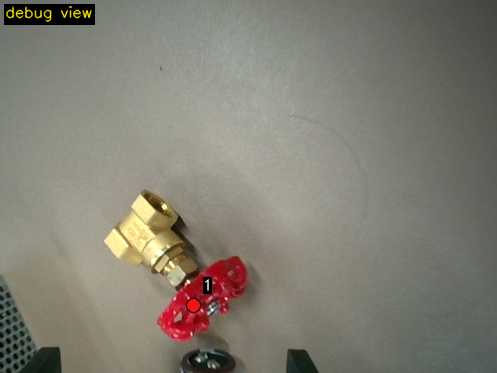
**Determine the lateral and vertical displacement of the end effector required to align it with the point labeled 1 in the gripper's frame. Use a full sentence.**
Relative to where the gripper currently aims, the point labeled 1 lies 0.8cm to the right and 2.6cm up.

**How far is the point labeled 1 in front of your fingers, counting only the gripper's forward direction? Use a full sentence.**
The forward offset of the point labeled 1 from the gripper's fingertips along the gripper's pointing direction is 0.7cm.

